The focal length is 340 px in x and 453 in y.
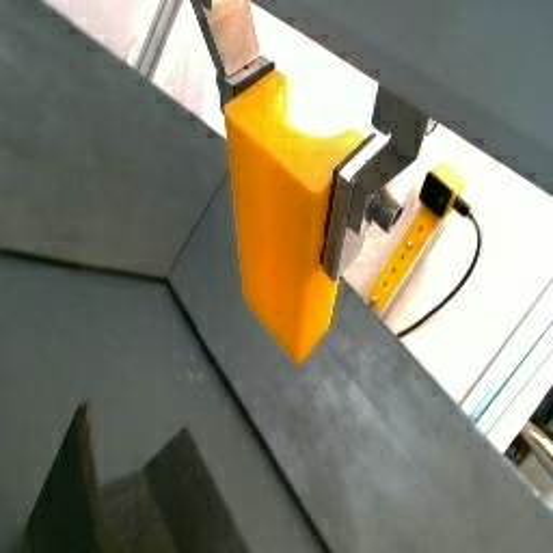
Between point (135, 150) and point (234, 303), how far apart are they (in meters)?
0.200

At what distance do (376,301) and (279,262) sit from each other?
16.08 inches

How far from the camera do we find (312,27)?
84 millimetres

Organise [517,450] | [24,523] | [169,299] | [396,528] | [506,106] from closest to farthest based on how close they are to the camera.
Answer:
[506,106]
[24,523]
[396,528]
[169,299]
[517,450]

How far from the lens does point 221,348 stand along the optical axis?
42.6cm

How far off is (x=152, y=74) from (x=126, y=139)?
1.812 feet

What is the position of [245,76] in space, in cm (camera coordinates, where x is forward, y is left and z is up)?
(13.0, 1.0, 5.8)

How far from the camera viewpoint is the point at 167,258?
0.480 m

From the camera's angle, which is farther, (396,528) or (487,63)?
(396,528)

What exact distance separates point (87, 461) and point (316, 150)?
0.161 metres

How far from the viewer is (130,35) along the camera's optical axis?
891mm

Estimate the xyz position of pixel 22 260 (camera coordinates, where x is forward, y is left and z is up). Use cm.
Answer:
(33.6, 24.8, 1.4)

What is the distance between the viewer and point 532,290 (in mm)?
448

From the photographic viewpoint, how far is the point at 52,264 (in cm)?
36.0

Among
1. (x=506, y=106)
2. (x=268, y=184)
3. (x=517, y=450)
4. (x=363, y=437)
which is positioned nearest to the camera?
(x=506, y=106)

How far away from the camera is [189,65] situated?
0.832 metres

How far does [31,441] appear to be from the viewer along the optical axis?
0.228 meters

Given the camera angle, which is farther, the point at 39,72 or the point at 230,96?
the point at 39,72

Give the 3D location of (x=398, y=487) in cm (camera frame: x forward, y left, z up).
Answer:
(35.5, -13.6, -16.5)

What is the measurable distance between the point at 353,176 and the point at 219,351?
0.346m

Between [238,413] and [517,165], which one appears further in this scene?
[238,413]

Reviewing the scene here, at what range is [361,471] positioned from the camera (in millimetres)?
361

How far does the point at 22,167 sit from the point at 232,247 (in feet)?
0.860
